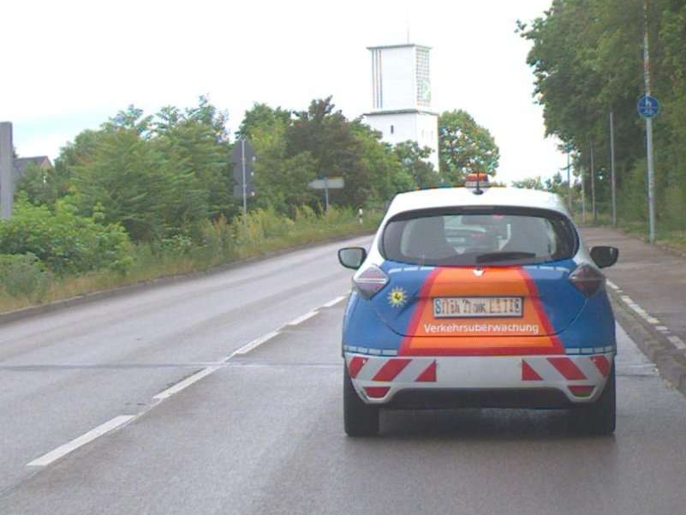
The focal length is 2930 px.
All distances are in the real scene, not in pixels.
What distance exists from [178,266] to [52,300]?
13987mm

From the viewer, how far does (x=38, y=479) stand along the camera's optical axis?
1594 cm

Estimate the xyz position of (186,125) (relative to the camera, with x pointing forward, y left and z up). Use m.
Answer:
(65.33, 3.50, 2.92)

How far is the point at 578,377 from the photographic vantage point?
676 inches

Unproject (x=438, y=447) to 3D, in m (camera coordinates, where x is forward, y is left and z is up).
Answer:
(17.51, -0.57, -1.12)

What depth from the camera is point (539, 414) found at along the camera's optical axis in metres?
17.3

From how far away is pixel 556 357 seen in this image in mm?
17174

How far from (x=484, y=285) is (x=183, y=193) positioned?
4288cm

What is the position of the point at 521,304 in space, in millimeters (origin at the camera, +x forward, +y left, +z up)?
(17276, -1055, -275)

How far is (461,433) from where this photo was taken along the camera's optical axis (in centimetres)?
1723

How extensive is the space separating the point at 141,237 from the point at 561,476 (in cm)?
3401

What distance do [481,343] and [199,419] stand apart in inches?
137

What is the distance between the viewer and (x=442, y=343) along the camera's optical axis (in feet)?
56.8

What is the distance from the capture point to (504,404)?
56.5 ft

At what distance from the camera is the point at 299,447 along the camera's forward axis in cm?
1776

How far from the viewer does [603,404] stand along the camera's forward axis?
17.3 m
